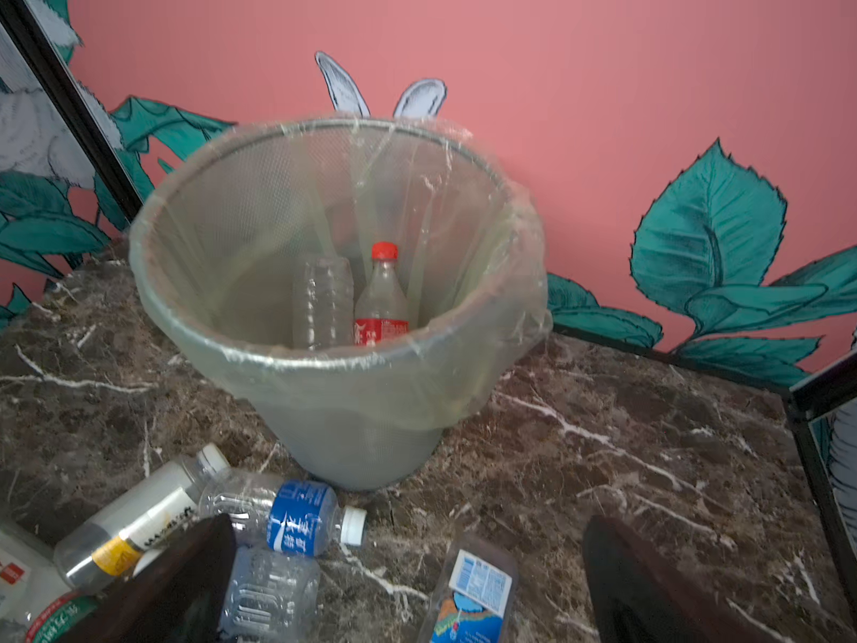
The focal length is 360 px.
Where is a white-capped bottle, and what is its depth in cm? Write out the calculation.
Location: (101, 550)
Endpoints: (125, 493), (161, 540)
Apparent size = √((161 - 125)² + (540 - 493)²) = 59 px
Real size ≈ 5.6 cm
Distance from the camera = focal length × real size / apparent size = 360 × 5.6 / 59 = 34.2 cm
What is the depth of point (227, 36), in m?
0.459
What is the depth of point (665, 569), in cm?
6.9
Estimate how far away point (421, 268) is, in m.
0.402
